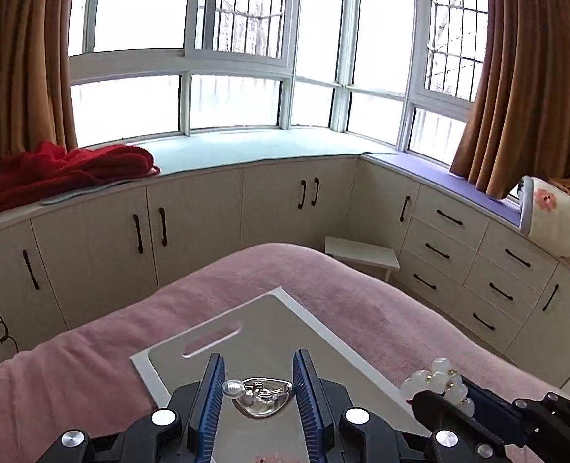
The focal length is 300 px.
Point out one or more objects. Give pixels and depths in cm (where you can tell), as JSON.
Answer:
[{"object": "pearl", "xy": [234, 388], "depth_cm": 10.3}, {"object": "white tray", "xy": [331, 339], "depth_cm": 28.5}, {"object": "red cloth", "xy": [70, 172], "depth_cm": 68.6}, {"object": "pink blanket", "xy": [5, 413]}, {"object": "small white stool", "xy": [364, 256], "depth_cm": 134.3}]

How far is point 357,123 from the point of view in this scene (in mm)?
2128

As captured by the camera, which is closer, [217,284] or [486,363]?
[486,363]

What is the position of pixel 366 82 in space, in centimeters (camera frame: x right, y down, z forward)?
(60.5, -109.9, 195.8)

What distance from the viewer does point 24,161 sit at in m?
0.65

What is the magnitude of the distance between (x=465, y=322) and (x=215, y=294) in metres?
1.24

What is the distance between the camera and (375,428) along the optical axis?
6.7 cm

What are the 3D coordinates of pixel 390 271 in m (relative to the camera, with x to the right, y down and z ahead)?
(0.484, 0.169, 1.316)

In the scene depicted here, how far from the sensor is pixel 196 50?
128.6cm

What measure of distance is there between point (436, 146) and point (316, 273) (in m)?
1.68

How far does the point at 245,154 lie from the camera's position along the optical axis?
1113 mm

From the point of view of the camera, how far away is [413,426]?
0.688 feet

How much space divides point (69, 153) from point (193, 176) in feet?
1.48

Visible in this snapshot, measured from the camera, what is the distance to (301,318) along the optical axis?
308 millimetres

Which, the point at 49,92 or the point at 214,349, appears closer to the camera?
the point at 214,349

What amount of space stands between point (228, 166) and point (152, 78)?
74.0 cm

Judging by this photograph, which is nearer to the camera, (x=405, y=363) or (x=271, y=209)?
(x=405, y=363)

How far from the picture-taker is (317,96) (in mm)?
2004
